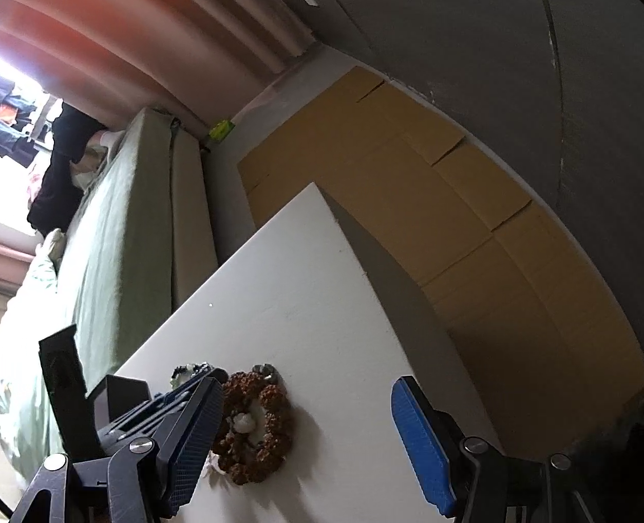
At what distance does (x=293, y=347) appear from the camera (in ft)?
0.786

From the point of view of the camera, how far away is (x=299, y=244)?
27.5cm

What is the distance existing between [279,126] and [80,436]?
4.333 ft

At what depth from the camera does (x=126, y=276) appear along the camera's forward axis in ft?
1.939

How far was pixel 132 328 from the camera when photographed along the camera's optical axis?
52.4 centimetres

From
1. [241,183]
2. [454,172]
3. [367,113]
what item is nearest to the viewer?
[454,172]

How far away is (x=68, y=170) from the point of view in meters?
1.333

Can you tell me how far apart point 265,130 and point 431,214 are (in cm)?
90.9

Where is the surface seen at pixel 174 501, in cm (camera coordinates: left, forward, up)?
(3.6, 5.5, -5.8)

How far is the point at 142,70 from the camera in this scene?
110.4 cm

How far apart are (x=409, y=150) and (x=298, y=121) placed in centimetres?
54.5

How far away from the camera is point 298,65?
1.401 meters

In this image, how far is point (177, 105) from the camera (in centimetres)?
134.7

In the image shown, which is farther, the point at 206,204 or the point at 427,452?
the point at 206,204

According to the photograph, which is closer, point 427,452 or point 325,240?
point 427,452

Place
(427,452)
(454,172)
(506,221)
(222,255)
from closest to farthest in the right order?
(427,452) → (506,221) → (454,172) → (222,255)

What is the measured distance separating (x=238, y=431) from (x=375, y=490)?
0.119 m

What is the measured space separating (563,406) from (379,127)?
0.882m

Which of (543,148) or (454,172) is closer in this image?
(543,148)

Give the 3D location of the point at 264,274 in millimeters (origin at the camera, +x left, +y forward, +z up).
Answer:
(53, 289, -11)

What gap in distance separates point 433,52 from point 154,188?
2.867 feet

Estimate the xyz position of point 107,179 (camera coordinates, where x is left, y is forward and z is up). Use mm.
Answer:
(871, 1064, 372)

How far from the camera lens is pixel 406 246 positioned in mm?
725
